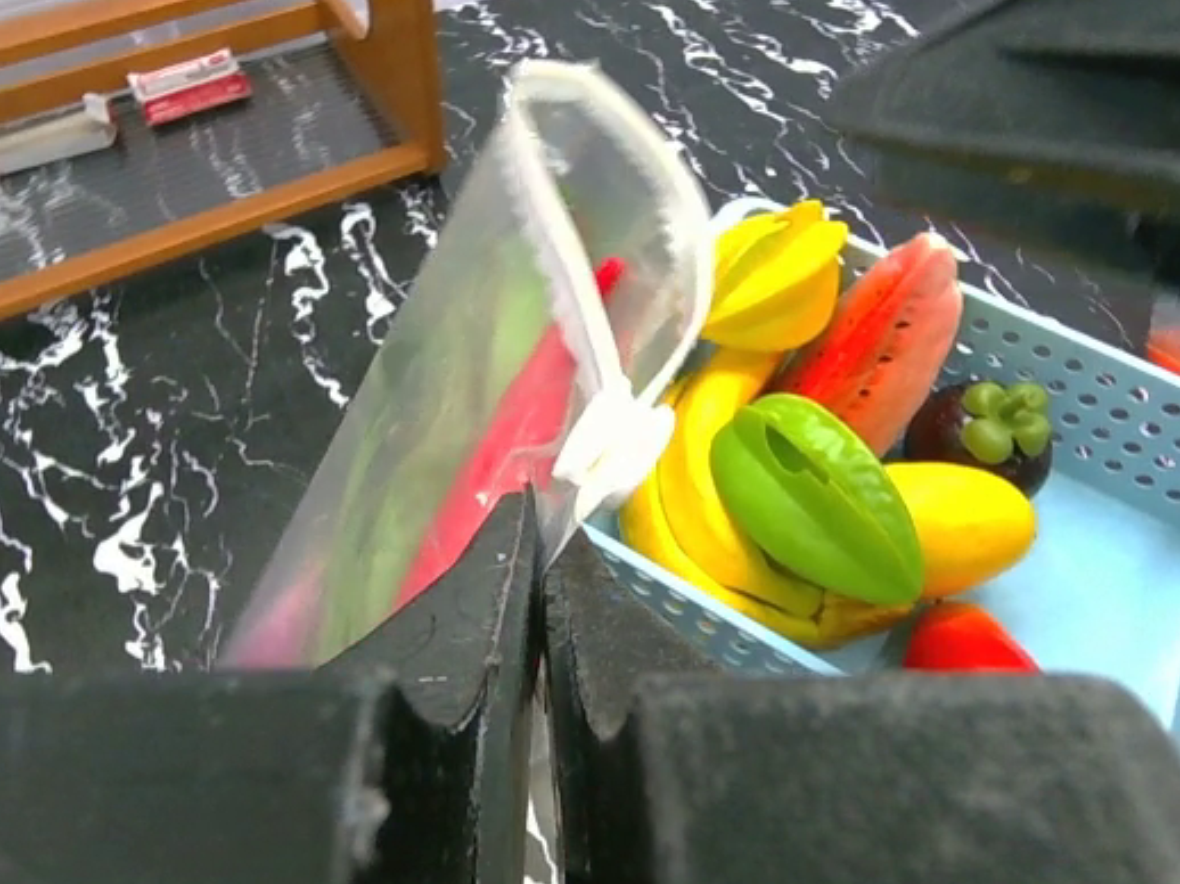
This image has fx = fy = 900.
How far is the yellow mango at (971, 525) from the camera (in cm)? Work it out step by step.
Physical span: about 4.9 cm
Opposite edges: (954, 465), (986, 579)
Span in pixels = sqrt((986 - 954)^2 + (579 - 465)^2) = 118 px
Depth = focal length * physical span / span in pixels = 900 * 4.9 / 118 = 37.4 cm
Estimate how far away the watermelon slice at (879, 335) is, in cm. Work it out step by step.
Physical span: about 5.7 cm
Opposite edges: (841, 303), (932, 381)
Span in pixels = sqrt((932 - 841)^2 + (381 - 303)^2) = 120 px
Depth = focal length * physical span / span in pixels = 900 * 5.7 / 120 = 42.8 cm
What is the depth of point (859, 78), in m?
0.19
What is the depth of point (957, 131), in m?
0.18
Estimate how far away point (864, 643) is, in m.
0.40
